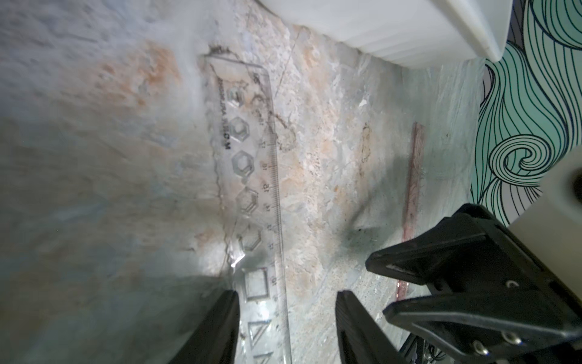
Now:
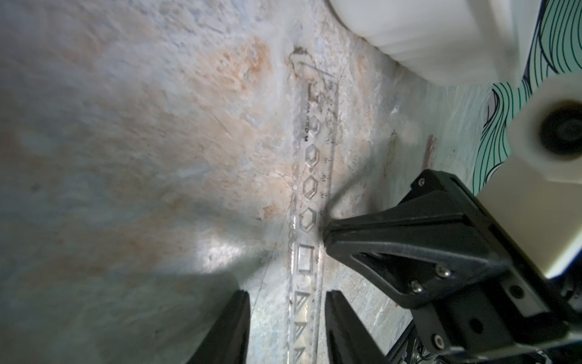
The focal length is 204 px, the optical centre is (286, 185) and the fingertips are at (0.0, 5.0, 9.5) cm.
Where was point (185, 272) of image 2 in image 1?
[90, 328]
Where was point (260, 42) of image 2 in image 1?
[158, 46]
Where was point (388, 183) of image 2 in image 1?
[367, 182]
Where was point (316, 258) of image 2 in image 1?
[273, 280]
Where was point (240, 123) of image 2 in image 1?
[143, 145]
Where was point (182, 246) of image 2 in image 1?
[78, 300]
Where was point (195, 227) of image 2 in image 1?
[97, 275]
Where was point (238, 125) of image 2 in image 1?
[141, 147]
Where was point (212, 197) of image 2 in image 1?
[116, 235]
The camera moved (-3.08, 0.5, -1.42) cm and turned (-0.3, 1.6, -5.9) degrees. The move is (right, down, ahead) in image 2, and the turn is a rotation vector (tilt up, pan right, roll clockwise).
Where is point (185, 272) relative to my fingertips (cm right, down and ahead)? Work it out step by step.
In image 1: (90, 328)
Lens distortion: small
With the camera's turn undone = (90, 328) rotated by (0.3, -1.6, 5.9) degrees = (65, 309)
Parallax in x = 65 - 185 = -120 px
Pixels from centre = 65 - 286 = -221 px
Depth = (focal length * move right - pixels from centre * move ahead) / parallax = (204 * (-3.08) - (-221) * (-1.42)) / (-120) = (-628.32 - 313.82) / (-120) = -942.14 / (-120) = 7.9 cm
Right of the camera ≈ -3.9 cm
Down from the camera ≈ 3.1 cm
From the fingertips = (right, down, depth) - fingertips = (-3.9, 3.1, 7.9) - (0.0, 5.0, 9.5) = (-3.9, -1.9, -1.6) cm
Is that point where the fingertips would close? no
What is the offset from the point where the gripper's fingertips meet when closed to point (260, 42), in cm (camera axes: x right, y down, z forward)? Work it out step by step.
In image 1: (158, 46)
Lens distortion: small
With the camera's turn undone = (158, 46) rotated by (0.3, -1.6, 5.9) degrees = (165, 29)
Parallax in x = 165 - 260 = -95 px
Pixels from centre = 165 - 286 = -121 px
Depth = (focal length * move right - pixels from centre * move ahead) / parallax = (204 * (-3.08) - (-121) * (-1.42)) / (-95) = (-628.32 - 171.82) / (-95) = -800.14 / (-95) = 8.4 cm
Right of the camera ≈ -1.1 cm
Down from the camera ≈ -5.5 cm
From the fingertips = (right, down, depth) - fingertips = (-1.1, -5.5, 8.4) - (0.0, 5.0, 9.5) = (-1.1, -10.5, -1.1) cm
Is that point where the fingertips would close? no
